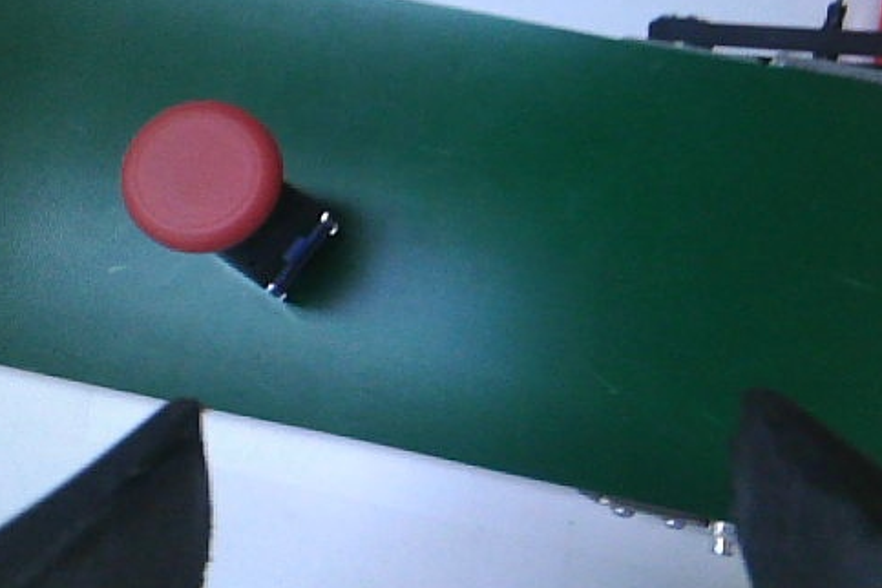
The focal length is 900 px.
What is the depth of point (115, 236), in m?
0.284
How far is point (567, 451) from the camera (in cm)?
26.8
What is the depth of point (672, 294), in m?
0.279
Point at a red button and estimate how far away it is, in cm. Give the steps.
Pixel: (203, 167)
Opposite edges: (123, 176), (282, 176)
Size in the image = 282 - 123 = 159 px
Real size ≈ 3.6 cm
Distance from the camera = focal length * real size / size in the image = 900 * 3.6 / 159 = 20.4 cm
